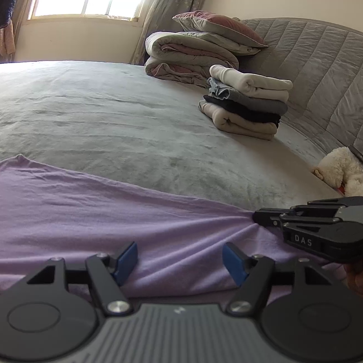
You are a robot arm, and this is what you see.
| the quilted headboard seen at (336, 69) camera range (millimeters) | 627 |
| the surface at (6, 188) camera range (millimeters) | 160 |
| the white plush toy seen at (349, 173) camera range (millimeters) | 435 |
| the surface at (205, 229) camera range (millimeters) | 197 |
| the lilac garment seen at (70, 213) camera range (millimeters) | 168 |
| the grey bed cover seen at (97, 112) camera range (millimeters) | 395 |
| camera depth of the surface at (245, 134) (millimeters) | 527 |
